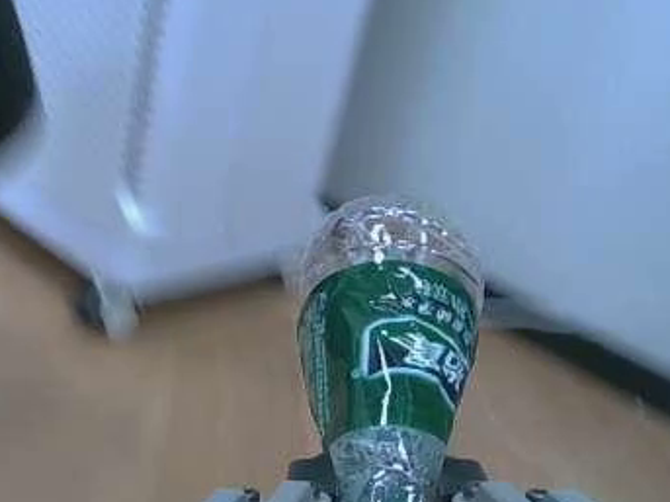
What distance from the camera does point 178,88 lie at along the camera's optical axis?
0.65 m

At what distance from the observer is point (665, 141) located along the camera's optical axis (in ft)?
2.64

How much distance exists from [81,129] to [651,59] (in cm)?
57.0

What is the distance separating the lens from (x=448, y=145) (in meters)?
0.95

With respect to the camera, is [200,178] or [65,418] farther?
[200,178]

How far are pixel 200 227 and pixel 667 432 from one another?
0.54m

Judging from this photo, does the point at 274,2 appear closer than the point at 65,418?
No

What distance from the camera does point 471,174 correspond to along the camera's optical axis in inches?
36.83

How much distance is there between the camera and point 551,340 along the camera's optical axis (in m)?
0.90

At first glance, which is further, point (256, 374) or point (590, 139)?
point (590, 139)

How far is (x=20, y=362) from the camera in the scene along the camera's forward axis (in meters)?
0.64

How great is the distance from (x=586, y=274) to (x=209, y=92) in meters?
0.47

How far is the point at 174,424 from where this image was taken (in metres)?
0.61

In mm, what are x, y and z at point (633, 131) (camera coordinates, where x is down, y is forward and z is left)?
(-127, 821, -319)

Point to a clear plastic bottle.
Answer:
[391, 342]

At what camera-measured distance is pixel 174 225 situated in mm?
707

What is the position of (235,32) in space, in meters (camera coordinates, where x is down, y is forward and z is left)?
(-0.185, 0.665, 0.085)

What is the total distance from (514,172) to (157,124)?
1.434ft
